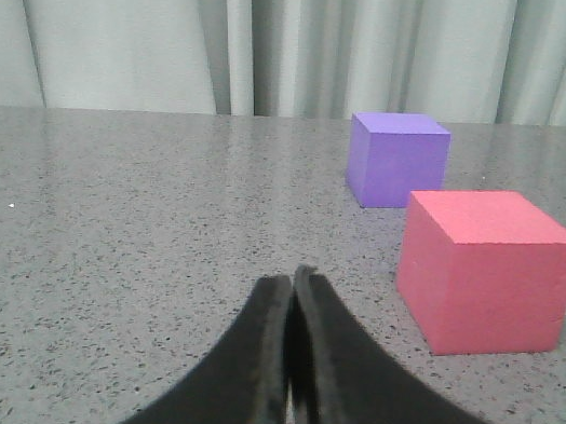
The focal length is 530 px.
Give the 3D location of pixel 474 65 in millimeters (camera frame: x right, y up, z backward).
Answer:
(234, 179, -638)

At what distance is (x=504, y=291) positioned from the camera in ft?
0.784

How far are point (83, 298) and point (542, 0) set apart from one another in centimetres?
61.0

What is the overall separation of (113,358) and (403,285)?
0.150 meters

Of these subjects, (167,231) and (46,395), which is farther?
(167,231)

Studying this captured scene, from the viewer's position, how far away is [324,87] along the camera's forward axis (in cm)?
66.8

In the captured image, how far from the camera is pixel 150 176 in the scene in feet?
1.449

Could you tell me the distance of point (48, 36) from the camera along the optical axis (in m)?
0.598

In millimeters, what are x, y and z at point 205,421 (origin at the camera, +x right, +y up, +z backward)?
(-9, -25, -65)

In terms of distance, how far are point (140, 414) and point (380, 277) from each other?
0.837ft

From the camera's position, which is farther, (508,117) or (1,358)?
(508,117)

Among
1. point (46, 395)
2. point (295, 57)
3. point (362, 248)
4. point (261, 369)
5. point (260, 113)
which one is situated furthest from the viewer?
point (260, 113)

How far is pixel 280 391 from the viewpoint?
8.1 cm

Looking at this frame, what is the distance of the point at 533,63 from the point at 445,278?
51.7cm

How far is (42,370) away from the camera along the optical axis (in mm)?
230

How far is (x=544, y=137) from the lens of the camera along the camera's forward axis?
24.23 inches

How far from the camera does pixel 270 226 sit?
0.366 meters

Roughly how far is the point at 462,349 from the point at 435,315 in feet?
0.068

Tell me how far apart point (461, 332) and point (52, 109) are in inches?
21.19

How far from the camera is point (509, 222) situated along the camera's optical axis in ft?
0.811

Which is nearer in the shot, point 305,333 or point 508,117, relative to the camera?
point 305,333

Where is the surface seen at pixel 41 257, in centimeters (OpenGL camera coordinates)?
(-14.0, -2.6, -31.4)

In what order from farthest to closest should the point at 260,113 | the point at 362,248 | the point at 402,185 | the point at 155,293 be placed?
1. the point at 260,113
2. the point at 402,185
3. the point at 362,248
4. the point at 155,293
